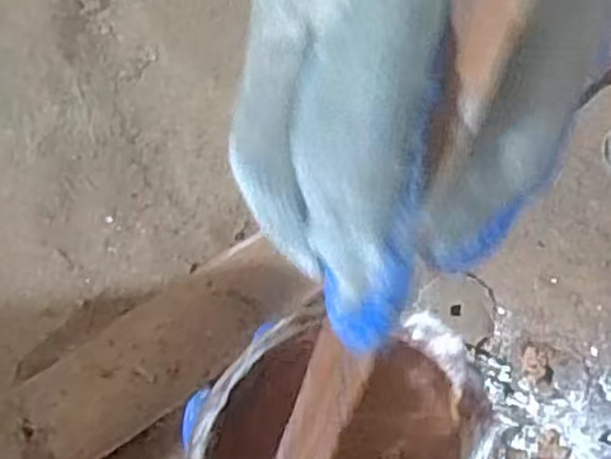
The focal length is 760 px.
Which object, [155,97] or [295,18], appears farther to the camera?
[155,97]

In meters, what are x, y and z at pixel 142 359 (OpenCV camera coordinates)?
(-0.106, 0.085, 0.519)

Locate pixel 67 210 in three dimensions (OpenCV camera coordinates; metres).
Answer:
(-0.171, -0.014, 0.576)

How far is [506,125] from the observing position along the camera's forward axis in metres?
0.146

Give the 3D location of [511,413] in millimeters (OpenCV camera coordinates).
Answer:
(139, 124, 502)

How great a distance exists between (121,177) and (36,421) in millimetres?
186

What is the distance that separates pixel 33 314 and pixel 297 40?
44.9 centimetres

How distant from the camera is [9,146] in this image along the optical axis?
593mm

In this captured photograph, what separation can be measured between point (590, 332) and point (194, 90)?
363 mm

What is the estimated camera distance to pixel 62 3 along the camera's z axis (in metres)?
0.653

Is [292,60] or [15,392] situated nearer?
[292,60]

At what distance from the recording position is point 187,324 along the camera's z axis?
20.72 inches

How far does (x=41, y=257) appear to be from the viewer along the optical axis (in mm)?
560

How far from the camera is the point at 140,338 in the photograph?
526mm

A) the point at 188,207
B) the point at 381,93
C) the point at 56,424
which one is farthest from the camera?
the point at 188,207

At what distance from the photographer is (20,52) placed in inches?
24.59

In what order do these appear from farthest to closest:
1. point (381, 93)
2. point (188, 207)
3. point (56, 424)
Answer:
point (188, 207), point (56, 424), point (381, 93)

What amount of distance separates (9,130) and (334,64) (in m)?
0.517

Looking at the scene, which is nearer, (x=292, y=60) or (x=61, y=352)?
(x=292, y=60)

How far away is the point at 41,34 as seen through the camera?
2.077 ft

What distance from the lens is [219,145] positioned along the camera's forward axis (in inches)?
24.07

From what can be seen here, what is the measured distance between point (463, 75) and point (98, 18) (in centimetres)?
57.4

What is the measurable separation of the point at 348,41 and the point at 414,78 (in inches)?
0.53
